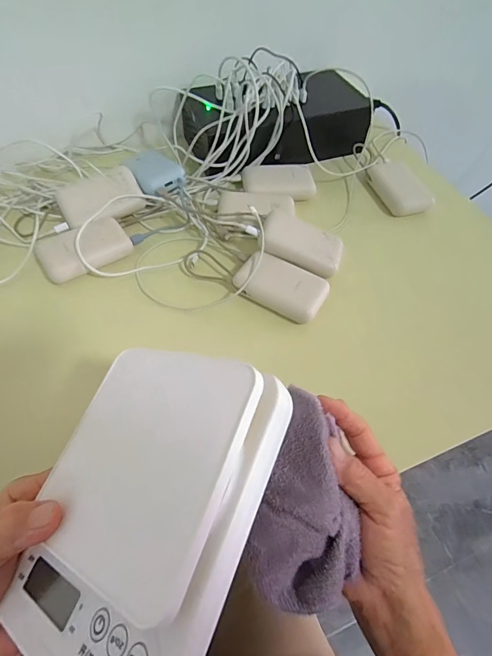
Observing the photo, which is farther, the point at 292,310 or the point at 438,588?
the point at 438,588

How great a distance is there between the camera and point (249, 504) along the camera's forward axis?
183 mm

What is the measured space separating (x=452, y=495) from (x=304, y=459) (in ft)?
3.327

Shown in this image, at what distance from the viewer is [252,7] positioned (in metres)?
1.230

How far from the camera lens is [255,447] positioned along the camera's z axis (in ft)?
0.612

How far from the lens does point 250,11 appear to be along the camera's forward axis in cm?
123.7

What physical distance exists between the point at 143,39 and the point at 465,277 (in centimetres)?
126.7

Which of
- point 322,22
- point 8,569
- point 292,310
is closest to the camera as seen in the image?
point 8,569

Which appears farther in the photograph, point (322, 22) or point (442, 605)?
point (322, 22)

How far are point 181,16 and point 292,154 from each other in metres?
1.099

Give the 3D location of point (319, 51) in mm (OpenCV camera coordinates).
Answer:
(247, -923, 1241)

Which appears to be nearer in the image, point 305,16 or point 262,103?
point 262,103

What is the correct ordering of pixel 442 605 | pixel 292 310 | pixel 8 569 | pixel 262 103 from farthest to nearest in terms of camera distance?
pixel 442 605
pixel 262 103
pixel 292 310
pixel 8 569

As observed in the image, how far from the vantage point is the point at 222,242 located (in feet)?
1.590

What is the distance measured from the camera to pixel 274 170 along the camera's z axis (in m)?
0.537

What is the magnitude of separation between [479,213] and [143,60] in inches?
47.72

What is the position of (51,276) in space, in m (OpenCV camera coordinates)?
(-0.232, -0.061, 0.442)

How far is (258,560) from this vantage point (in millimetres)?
246

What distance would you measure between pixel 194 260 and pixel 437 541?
982 mm

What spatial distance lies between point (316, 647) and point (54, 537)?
0.432m

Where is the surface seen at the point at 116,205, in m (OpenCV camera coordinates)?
(-0.168, -0.159, 0.483)

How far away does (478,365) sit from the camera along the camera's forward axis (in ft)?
2.235

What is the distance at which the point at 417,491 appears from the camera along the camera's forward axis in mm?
1017
